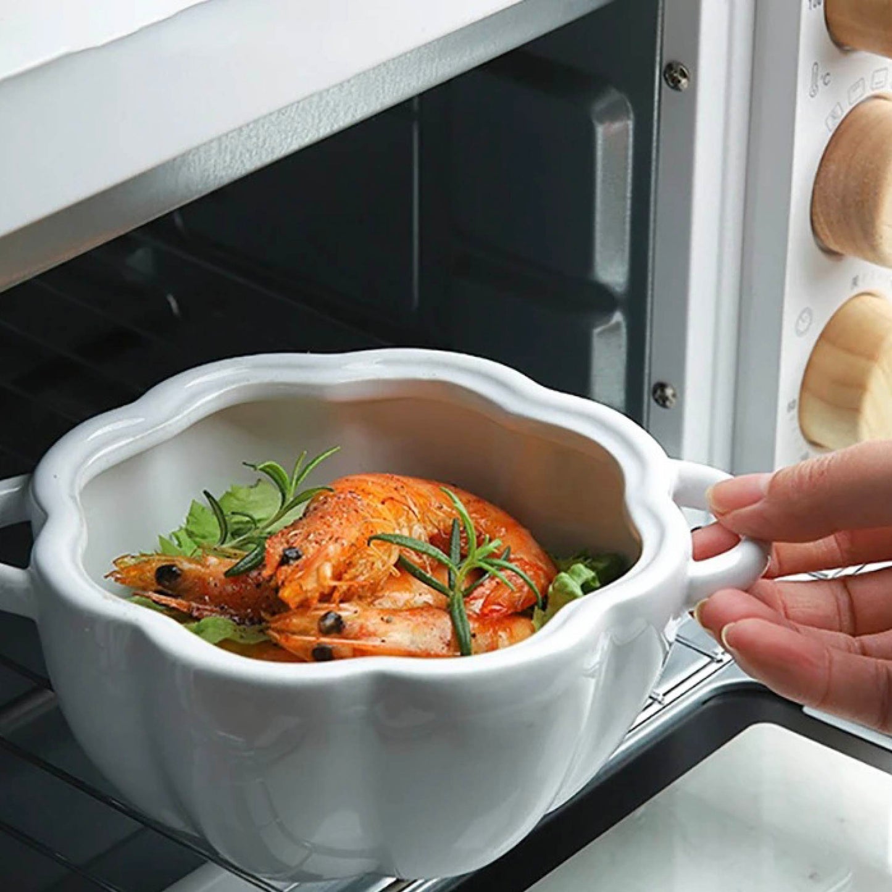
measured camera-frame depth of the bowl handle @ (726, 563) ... 23.8 in
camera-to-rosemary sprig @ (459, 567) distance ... 23.7 in
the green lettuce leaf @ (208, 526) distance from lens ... 25.3 in
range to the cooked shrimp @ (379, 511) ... 24.0 in
